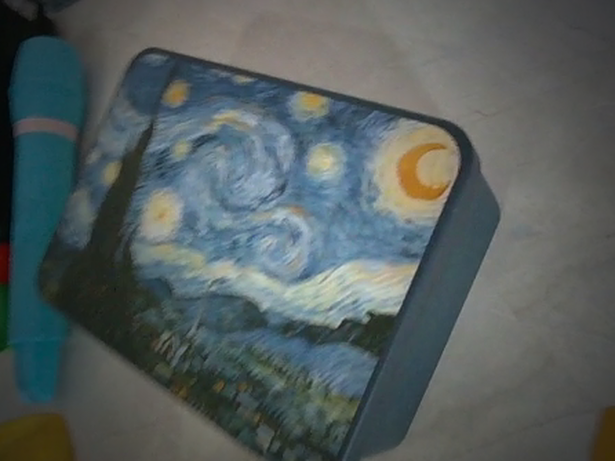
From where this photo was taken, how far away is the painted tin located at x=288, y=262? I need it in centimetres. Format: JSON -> {"result_cm": 19.3}
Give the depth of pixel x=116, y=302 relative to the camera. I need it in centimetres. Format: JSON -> {"result_cm": 22.8}
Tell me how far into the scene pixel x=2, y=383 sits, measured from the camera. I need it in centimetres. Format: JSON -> {"result_cm": 36.3}
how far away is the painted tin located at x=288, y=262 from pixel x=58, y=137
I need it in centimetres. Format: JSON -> {"result_cm": 22.7}
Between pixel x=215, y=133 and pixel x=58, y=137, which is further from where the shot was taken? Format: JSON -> {"result": "pixel x=58, y=137"}
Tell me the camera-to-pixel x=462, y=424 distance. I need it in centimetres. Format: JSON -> {"result_cm": 22.4}
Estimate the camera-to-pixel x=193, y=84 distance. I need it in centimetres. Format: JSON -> {"result_cm": 23.6}
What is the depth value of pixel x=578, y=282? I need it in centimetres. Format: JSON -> {"result_cm": 21.5}
